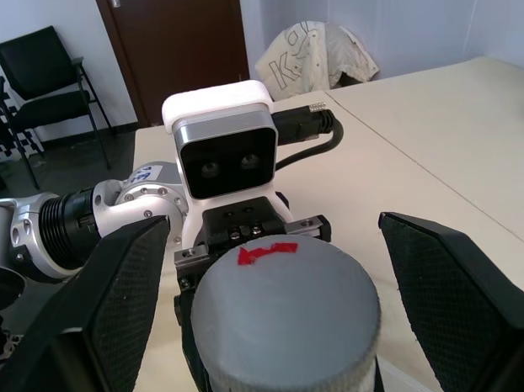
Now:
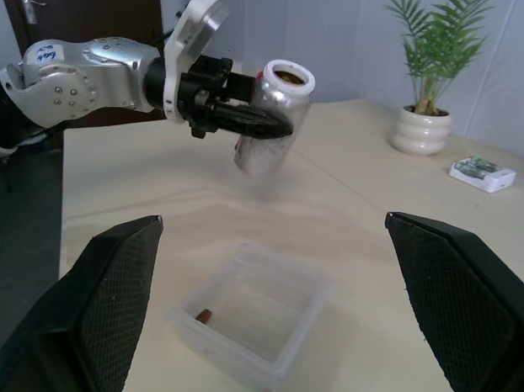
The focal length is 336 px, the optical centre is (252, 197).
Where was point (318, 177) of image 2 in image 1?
[427, 190]
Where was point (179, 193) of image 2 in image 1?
hidden
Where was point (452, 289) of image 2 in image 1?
on the gripper
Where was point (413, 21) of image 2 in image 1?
out of view
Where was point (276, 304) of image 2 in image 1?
out of view
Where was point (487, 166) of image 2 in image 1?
out of view
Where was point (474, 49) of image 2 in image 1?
out of view
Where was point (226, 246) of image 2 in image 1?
hidden
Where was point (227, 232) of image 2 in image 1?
hidden
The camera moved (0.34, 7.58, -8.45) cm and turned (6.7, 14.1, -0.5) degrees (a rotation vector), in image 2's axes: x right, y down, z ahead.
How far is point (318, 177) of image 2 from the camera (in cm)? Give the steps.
Same point in image 1: (427, 190)
Lens distortion: small
Corrected for the turn = (427, 190) rotated by (-6.7, -14.1, 0.5) degrees = (332, 230)
Shift in y = 230 - 177 = 53 px
Pixels from centre = 230 - 197 = 33 px
Depth = (focal length * move down - pixels from centre * move ahead) / shift = (336 * 7.58 - 33 * (-8.45)) / 53 = (2546.88 - (-278.85)) / 53 = 2825.73 / 53 = 53.3 cm
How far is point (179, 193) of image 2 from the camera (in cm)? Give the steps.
Same point in image 1: hidden, so can't triangulate
Estimated depth ≈ 47.9 cm
